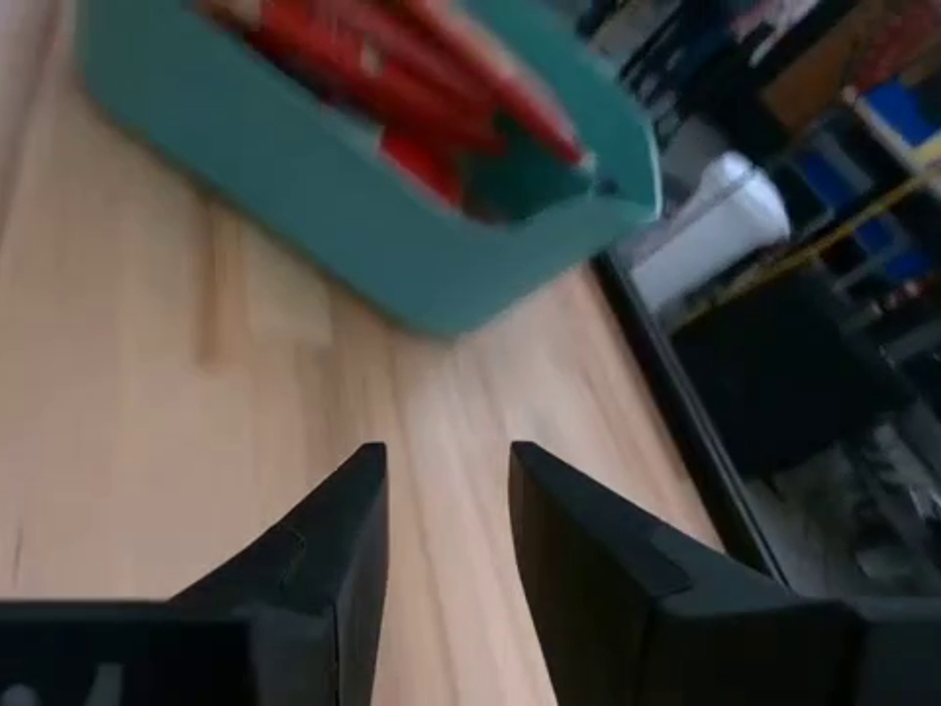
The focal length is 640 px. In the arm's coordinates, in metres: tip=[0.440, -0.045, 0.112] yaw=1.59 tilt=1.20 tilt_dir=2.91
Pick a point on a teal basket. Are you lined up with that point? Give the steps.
Teal basket: at (193, 91)
Where the gripper would land if lowered straight down: (210, 665)
Offset right in the image ≈ -0.070 m
Offset up in the image ≈ 0.196 m
Image right, in the arm's axes = (cos(yaw), sin(yaw)) = (cos(1.59), sin(1.59)) = (-0.019, 1.000)
Image up, in the arm's axes = (-sin(yaw), cos(yaw)) = (-1.000, -0.019)
Move = offset right * image right + offset up * image up = -0.070 * (-0.019, 1.000) + 0.196 * (-1.000, -0.019) = (-0.195, -0.074) m
Goal = tip + move = (0.440, -0.045) + (-0.195, -0.074) = (0.245, -0.119) m
Distance to move = sqrt((-0.195)^2 + (-0.074)^2) = 0.209 m
Lined up (within 0.02 m)? 0.209 >= 0.02, so no
